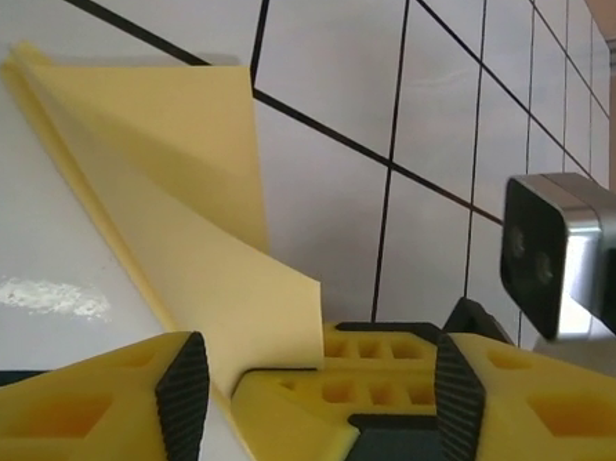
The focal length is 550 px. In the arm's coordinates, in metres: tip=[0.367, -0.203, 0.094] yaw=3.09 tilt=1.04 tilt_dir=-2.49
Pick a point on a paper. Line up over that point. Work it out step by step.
Paper: pixel (151, 170)
Spot straight below the gripper: (70, 310)
Error right in the image ~ 0.022 m
Error up in the image ~ 0.039 m
Image right, in the arm's axes = (cos(yaw), sin(yaw)) = (cos(3.09), sin(3.09)) = (-0.999, 0.052)
Image up, in the arm's axes = (-sin(yaw), cos(yaw)) = (-0.052, -0.999)
Move = error right * image right + error up * image up = 0.022 * (-0.999, 0.052) + 0.039 * (-0.052, -0.999) = (-0.024, -0.038) m
Target = tip + move = (0.367, -0.203) + (-0.024, -0.038) = (0.343, -0.241) m
Length of the move = sqrt((-0.024)**2 + (-0.038)**2) = 0.045 m
Lined up before the move (within 0.02 m)? 0.045 >= 0.02, so no
